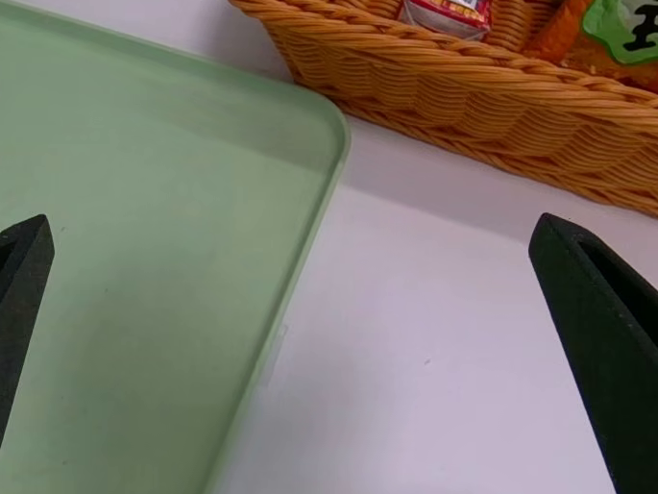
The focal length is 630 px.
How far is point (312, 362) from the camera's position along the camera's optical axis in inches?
10.85

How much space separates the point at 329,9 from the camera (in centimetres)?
26.3

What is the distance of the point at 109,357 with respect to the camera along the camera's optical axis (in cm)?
26.1

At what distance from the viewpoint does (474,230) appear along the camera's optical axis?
1.064ft

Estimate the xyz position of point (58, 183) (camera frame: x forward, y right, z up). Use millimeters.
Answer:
(302, -138, 33)

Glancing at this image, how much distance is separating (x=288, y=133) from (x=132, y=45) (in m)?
0.106

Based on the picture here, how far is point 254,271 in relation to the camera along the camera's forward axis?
0.293 metres

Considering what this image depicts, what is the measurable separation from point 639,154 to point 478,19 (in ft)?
0.338

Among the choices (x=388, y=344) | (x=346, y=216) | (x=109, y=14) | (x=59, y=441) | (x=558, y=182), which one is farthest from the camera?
(x=109, y=14)

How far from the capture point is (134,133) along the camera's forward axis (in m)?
0.324

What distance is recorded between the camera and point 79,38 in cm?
35.2

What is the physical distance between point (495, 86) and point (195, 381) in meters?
0.173

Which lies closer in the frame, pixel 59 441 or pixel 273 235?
pixel 59 441

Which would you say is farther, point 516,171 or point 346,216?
point 516,171

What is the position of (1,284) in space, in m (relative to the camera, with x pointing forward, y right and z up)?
(0.087, -0.049, -0.006)

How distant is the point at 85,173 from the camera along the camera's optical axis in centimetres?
30.7

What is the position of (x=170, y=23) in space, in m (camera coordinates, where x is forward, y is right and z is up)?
(0.374, -0.098, 0.137)

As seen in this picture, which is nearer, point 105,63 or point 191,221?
point 191,221

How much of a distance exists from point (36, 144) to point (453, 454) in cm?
25.2

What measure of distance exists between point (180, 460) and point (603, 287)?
0.632 ft

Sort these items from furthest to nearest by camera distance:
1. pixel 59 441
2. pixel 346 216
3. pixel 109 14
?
pixel 109 14 > pixel 346 216 > pixel 59 441

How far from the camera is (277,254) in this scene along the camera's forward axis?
0.300 meters

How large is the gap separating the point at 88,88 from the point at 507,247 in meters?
0.238
